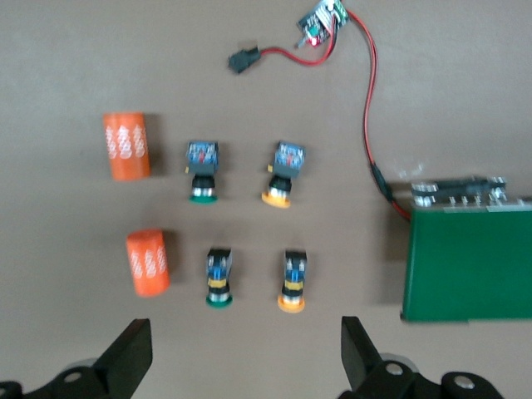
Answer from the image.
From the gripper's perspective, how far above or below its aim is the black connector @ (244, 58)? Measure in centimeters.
Around 21.2 cm up, I think.
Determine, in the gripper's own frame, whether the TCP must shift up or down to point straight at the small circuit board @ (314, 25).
Shift up.
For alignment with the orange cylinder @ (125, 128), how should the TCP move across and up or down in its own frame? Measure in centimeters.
The gripper should go 15.8 cm to the left and 13.1 cm up.
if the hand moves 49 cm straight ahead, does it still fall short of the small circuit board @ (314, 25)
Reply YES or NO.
NO
